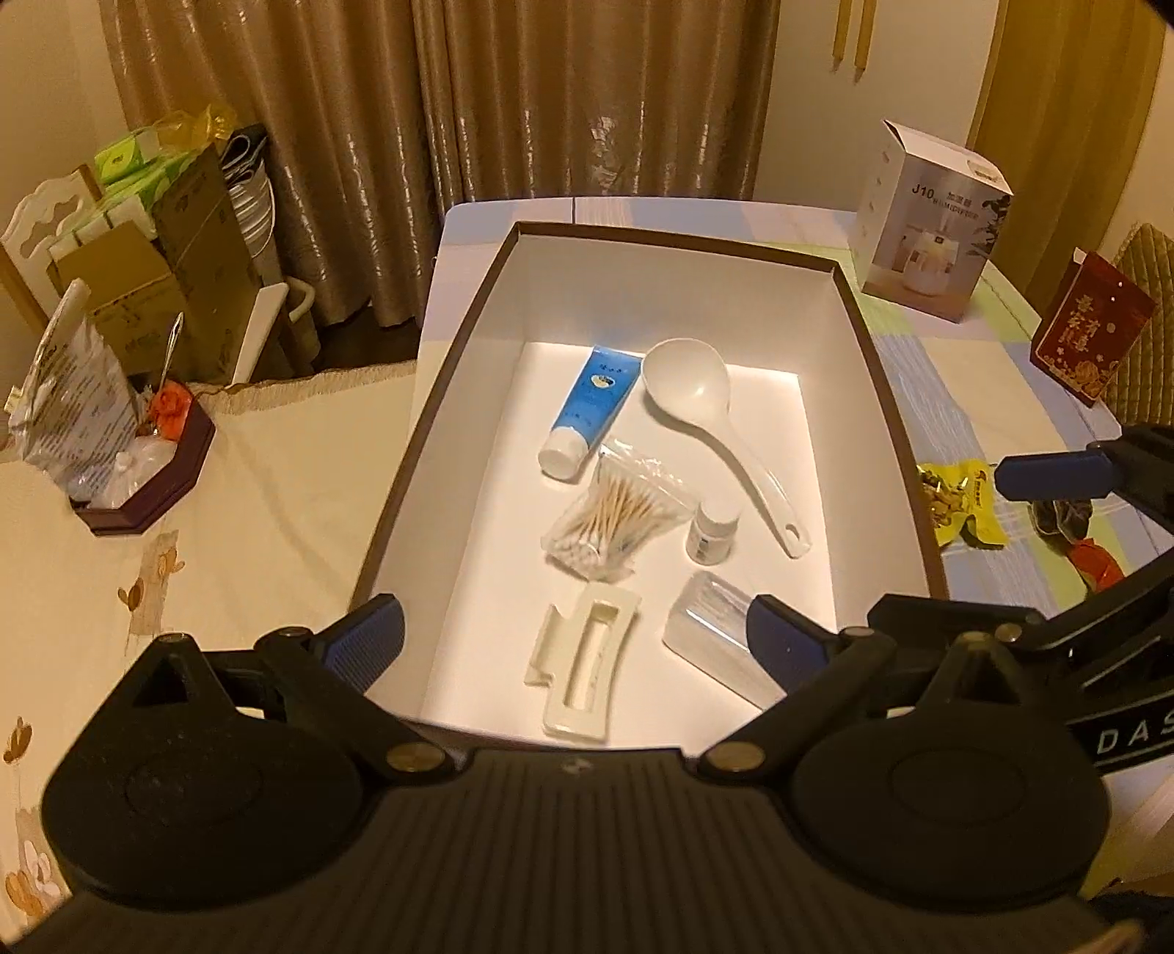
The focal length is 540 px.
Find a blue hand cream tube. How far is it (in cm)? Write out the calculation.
Pixel: (609, 372)
Edges: (565, 401), (608, 425)
Apparent size = √((608 - 565)² + (425 - 401)²) = 49 px
Real size ≈ 3.6 cm
Distance from the camera = focal length · real size / apparent size = 540 · 3.6 / 49 = 39.7 cm
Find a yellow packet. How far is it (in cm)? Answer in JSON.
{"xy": [960, 492], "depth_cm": 35.5}
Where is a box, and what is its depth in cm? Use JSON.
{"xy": [935, 203], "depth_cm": 42.0}
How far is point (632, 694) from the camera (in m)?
0.285
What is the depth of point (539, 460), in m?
0.368
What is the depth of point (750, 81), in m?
1.197
